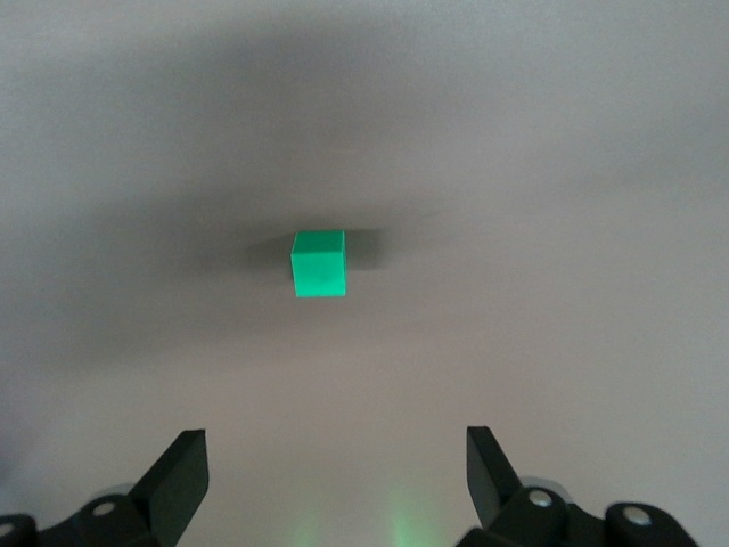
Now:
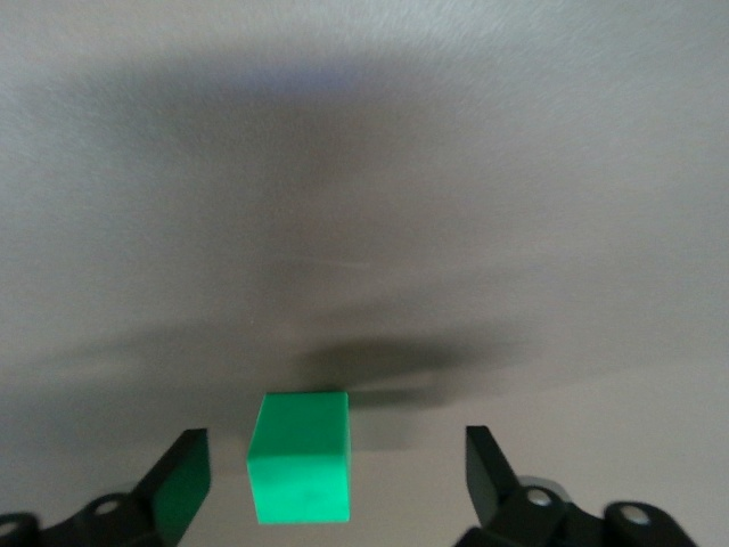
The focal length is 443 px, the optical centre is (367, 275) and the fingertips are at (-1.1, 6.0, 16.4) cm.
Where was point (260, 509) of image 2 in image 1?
[297, 285]
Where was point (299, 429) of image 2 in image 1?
[317, 243]
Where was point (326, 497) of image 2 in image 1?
[332, 279]
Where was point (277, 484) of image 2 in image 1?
[306, 270]
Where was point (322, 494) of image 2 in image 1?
[330, 277]
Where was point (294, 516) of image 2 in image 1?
[315, 292]
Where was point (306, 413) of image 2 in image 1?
[321, 237]
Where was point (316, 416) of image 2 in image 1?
[326, 238]
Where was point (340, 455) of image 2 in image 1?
[341, 251]
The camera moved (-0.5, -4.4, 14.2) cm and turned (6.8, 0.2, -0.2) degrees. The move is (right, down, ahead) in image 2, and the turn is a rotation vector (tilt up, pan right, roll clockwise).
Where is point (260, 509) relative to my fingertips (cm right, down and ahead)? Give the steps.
Match in image 1: (297, 285)
Lens distortion: small
Corrected for the turn = (297, 285) rotated by (-6.8, -0.2, 0.2) degrees = (295, 338)
Shift in y = 338 - 509 = -171 px
Pixels from centre = 338 - 275 = 63 px
Depth = (focal length * move down - pixels from centre * move ahead) / shift = (443 * (-4.4) - 63 * 14.2) / (-171) = (-1949.2 - 894.6) / (-171) = -2843.8 / (-171) = 16.6 cm
Right of the camera ≈ -4.1 cm
Down from the camera ≈ 8.9 cm
From the fingertips = (right, down, depth) - fingertips = (-4.1, 8.9, 16.6) - (-1.1, 6.0, 16.4) = (-3.0, 2.9, 0.2) cm
Between the fingers? no
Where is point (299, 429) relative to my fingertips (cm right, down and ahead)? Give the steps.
Match in image 1: (317, 243)
Lens distortion: small
Corrected for the turn = (317, 243) rotated by (-6.8, -0.2, 0.2) degrees = (316, 295)
Shift in y = 295 - 429 = -134 px
Pixels from centre = 295 - 275 = 20 px
Depth = (focal length * move down - pixels from centre * move ahead) / shift = (443 * (-4.4) - 20 * 14.2) / (-134) = (-1949.2 - 284) / (-134) = -2233.2 / (-134) = 16.7 cm
Right of the camera = (x - centre x) * depth / focal length = (299 - 367) * 16.7 / 443 = -2.6 cm
Down from the camera = (y - centre y) * depth / focal length = (429 - 275) * 16.7 / 443 = 5.8 cm
From the fingertips = (right, down, depth) - fingertips = (-2.6, 5.8, 16.7) - (-1.1, 6.0, 16.4) = (-1.5, -0.2, 0.3) cm
Between the fingers? yes
